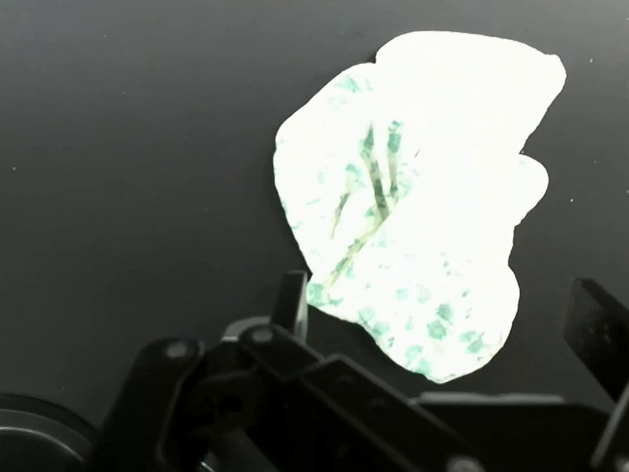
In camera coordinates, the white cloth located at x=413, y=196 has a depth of 0.268 meters.
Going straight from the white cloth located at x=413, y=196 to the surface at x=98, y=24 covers 0.193 meters.
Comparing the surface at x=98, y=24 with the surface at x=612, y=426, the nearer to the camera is the surface at x=612, y=426.
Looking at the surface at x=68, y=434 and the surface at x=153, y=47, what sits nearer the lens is the surface at x=153, y=47.
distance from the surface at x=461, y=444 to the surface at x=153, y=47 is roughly 0.265 meters
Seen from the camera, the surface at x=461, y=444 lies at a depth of 0.072 meters.
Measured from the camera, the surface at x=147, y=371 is 0.102 meters away.
